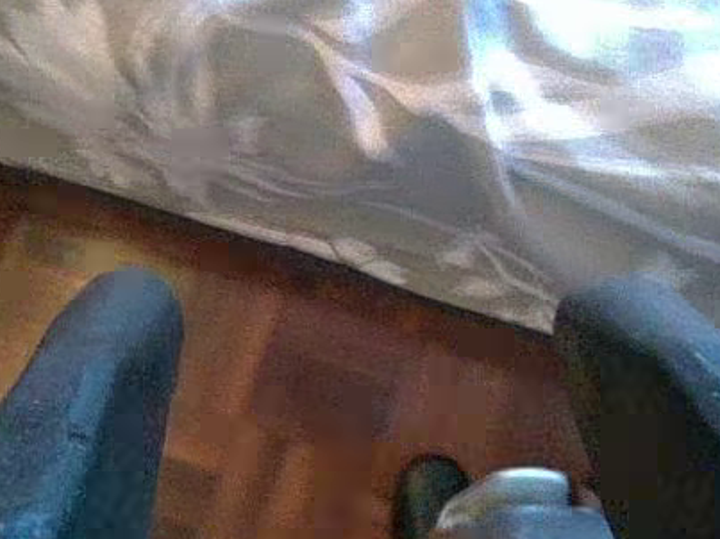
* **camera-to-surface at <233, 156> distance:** 32.2 cm.
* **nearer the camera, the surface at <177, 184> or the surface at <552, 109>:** The surface at <552, 109>.
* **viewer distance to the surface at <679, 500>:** 7.4 cm.
